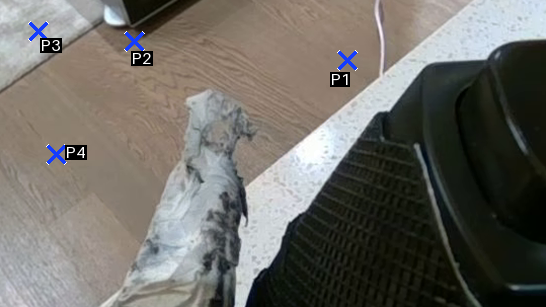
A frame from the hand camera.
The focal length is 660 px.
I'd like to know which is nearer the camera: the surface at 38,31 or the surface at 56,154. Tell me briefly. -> Should be the surface at 56,154.
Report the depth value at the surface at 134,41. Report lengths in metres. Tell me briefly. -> The camera is 1.78 m from the surface at 134,41.
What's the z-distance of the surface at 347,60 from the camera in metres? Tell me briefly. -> Its depth is about 1.65 m.
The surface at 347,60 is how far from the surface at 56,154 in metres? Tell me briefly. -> Approximately 0.75 m.
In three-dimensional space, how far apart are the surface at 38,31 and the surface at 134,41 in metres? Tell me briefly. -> Estimated: 0.30 m.
